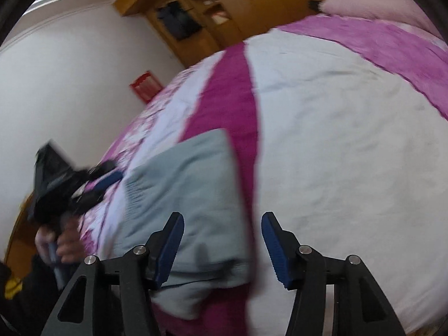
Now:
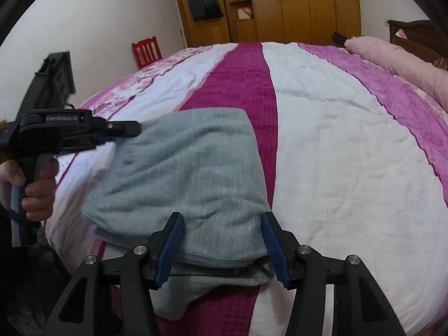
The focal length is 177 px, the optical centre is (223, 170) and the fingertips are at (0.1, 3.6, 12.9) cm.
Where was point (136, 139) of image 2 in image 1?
[139, 184]
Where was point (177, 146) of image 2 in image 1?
[168, 183]
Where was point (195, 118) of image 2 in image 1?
[179, 153]
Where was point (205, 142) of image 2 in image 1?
[187, 173]
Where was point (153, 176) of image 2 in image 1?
[155, 213]
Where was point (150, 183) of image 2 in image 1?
[155, 218]
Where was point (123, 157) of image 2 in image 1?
[136, 201]
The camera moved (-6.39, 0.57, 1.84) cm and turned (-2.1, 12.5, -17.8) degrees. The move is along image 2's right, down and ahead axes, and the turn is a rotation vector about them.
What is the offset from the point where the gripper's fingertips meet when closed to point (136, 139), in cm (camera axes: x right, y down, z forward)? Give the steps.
In image 1: (139, 184)
Lens distortion: large, but it has little effect on this depth
Without the rotation = (139, 184) rotated by (2.1, -12.5, 17.8) degrees = (87, 142)
Disparity in x = 87 − 136 = -49 px
Pixels from centre = 87 − 223 = -136 px
Depth = (focal length × move right − pixels from centre × move ahead) / disparity = (177 × (-6.39) − (-136) × 1.84) / (-49) = (-1131.03 − (-250.24)) / (-49) = -880.79 / (-49) = 18.0 cm
Right of the camera ≈ -9.8 cm
Down from the camera ≈ -3.5 cm
Offset = (right, down, depth) − fingertips = (-9.8, -3.5, 18.0) − (0.1, 3.6, 12.9) = (-9.9, -7.1, 5.1) cm
Between the fingers? no
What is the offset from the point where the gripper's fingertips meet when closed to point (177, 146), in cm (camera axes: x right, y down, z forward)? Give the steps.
In image 1: (168, 183)
Lens distortion: small
Without the rotation = (168, 183) rotated by (2.1, -12.5, 17.8) degrees = (122, 152)
Disparity in x = 122 − 177 = -55 px
Pixels from centre = 122 − 223 = -101 px
Depth = (focal length × move right − pixels from centre × move ahead) / disparity = (177 × (-6.39) − (-101) × 1.84) / (-55) = (-1131.03 − (-185.84)) / (-55) = -945.19 / (-55) = 17.2 cm
Right of the camera = (x − centre x) × depth / focal length = (177 − 223) × 17.2 / 177 = -4.5 cm
Down from the camera = (y − centre y) × depth / focal length = (146 − 170) × 17.2 / 177 = -2.3 cm
Offset = (right, down, depth) − fingertips = (-4.5, -2.3, 17.2) − (0.1, 3.6, 12.9) = (-4.6, -5.9, 4.3) cm
Between the fingers? no
